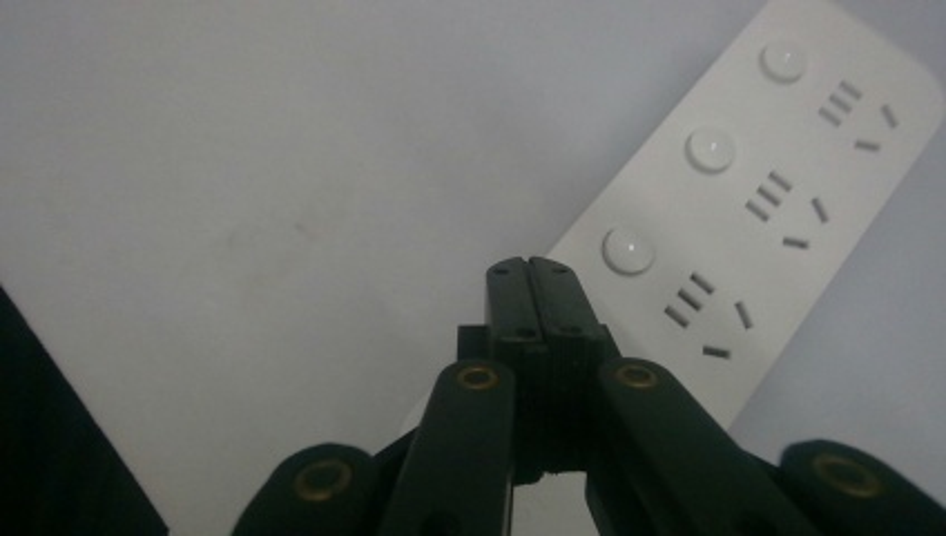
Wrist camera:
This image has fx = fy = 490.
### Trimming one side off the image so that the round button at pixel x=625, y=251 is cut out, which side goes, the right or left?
right

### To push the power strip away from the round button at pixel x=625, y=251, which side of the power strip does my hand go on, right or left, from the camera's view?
left

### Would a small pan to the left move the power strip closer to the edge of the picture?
yes

